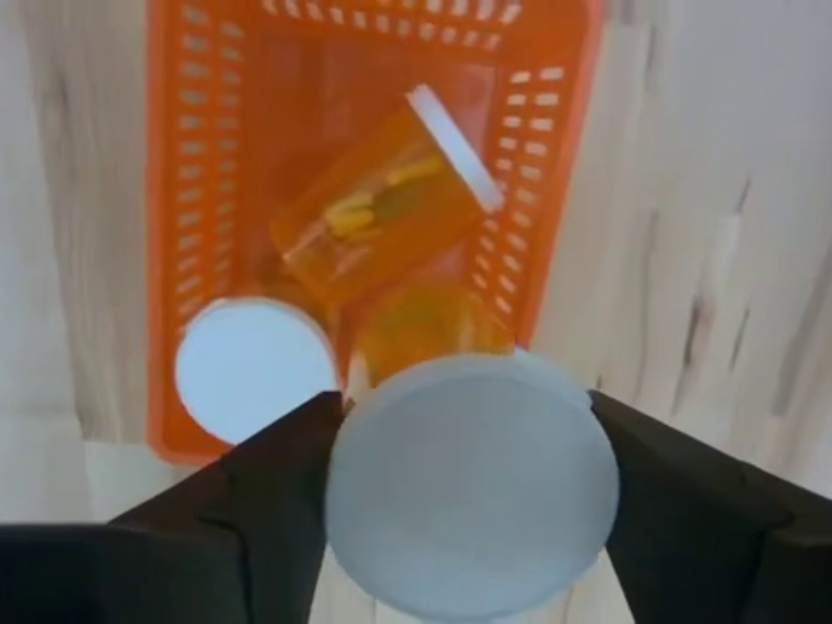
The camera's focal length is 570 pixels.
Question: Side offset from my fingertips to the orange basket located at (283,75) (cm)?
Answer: 5.2 cm left, approximately.

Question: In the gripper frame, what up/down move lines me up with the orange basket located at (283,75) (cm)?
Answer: Move the gripper 6.5 cm up.

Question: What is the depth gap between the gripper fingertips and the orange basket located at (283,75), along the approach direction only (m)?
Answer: Around 0.114 m forward.

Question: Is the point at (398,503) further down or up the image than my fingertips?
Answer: The point at (398,503) is further down in the image.

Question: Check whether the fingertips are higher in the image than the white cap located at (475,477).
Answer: Yes.

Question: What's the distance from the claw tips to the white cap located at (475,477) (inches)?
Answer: 1.1 in from the fingertips.

